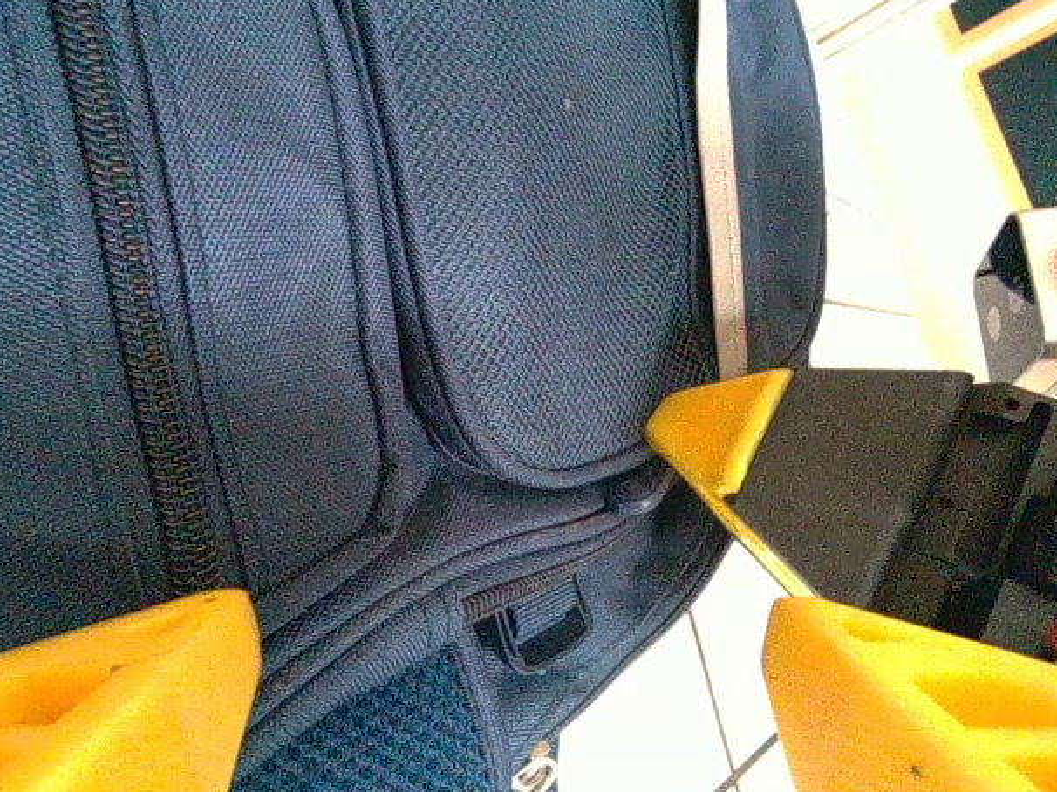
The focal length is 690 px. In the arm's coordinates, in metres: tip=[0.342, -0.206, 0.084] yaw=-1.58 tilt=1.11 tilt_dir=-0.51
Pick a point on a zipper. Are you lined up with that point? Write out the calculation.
Zipper: pixel (178, 492)
Spot straight below the gripper: (355, 645)
Error right in the image ≈ -0.035 m
Error up in the image ≈ 0.020 m
Image right, in the arm's axes = (cos(yaw), sin(yaw)) = (cos(-1.58), sin(-1.58)) = (-0.009, -1.000)
Image up, in the arm's axes = (-sin(yaw), cos(yaw)) = (1.000, -0.009)
Move = error right × image right + error up × image up = -0.035 × (-0.009, -1.000) + 0.020 × (1.000, -0.009) = (0.020, 0.035) m
New position = tip + move = (0.342, -0.206) + (0.020, 0.035) = (0.362, -0.171) m
Length of the move = √(0.020² + 0.035²) = 0.040 m
Lined up (within 0.02 m)? 0.040 ≥ 0.02, so no
